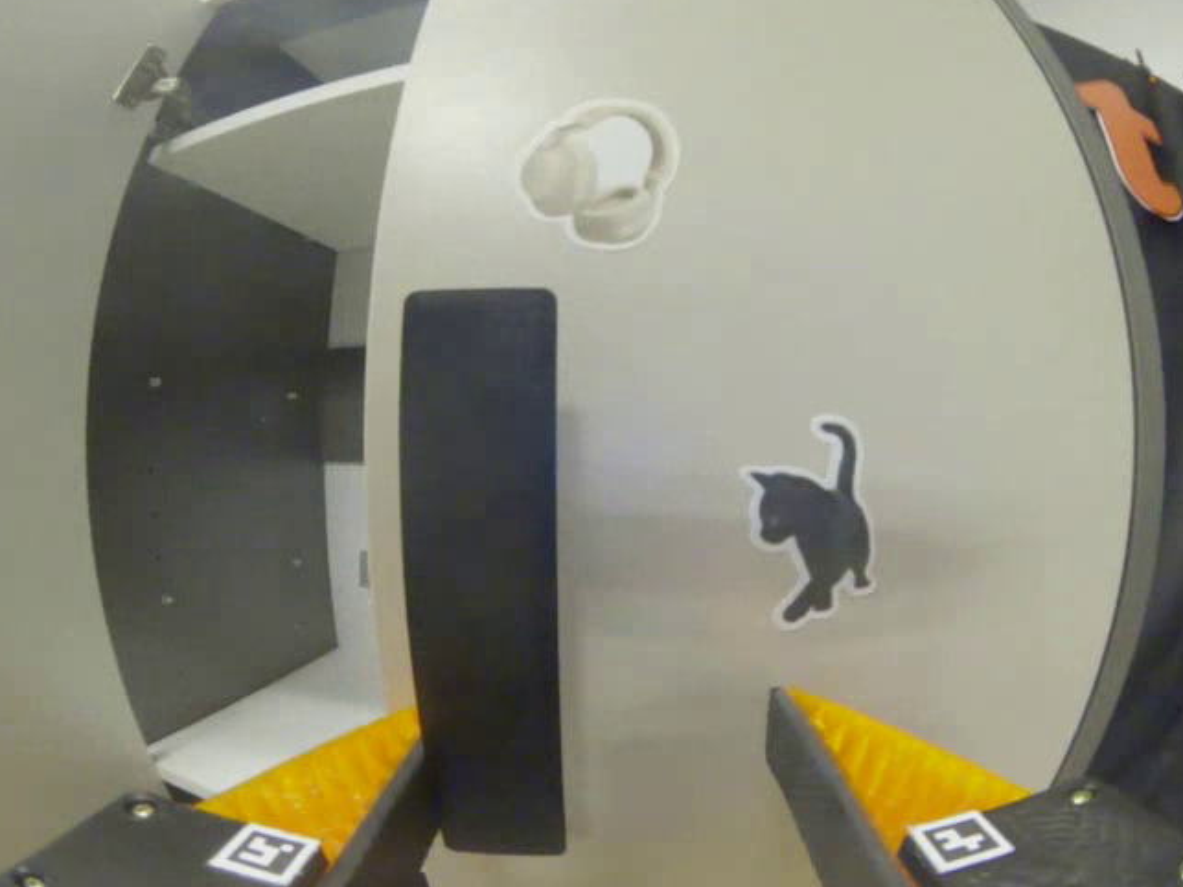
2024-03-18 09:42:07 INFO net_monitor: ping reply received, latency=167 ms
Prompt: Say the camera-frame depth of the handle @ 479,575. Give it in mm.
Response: It's roughly 116 mm from the lens.

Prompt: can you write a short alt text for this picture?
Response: a gripper with orange fingers in front of a pale cabinet door decorated with stickers, next to an open compartment.

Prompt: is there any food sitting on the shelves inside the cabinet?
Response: no, the shelves that can be seen look empty.

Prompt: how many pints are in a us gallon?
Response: there are 8 pints in a us gallon.

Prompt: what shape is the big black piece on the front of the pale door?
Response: a tall rectangle with rounded corners

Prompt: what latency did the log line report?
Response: the reported latency was 167 ms.

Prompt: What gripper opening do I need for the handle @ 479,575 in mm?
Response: About 32 mm, judging by the image.

